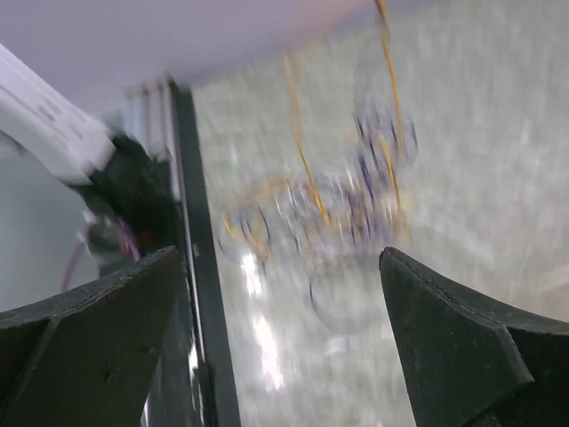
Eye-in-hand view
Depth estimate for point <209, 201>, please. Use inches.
19.9
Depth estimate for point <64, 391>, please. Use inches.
3.0
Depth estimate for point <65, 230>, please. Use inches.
21.0
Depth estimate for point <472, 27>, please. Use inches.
22.1
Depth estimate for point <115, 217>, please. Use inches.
17.5
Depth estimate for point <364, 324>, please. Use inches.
14.9
